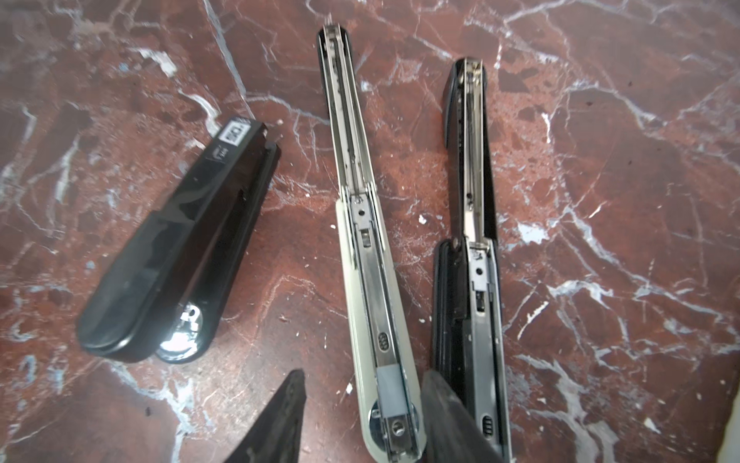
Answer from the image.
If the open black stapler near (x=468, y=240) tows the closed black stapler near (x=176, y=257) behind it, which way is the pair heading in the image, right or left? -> right
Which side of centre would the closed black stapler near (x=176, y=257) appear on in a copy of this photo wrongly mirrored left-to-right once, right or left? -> right
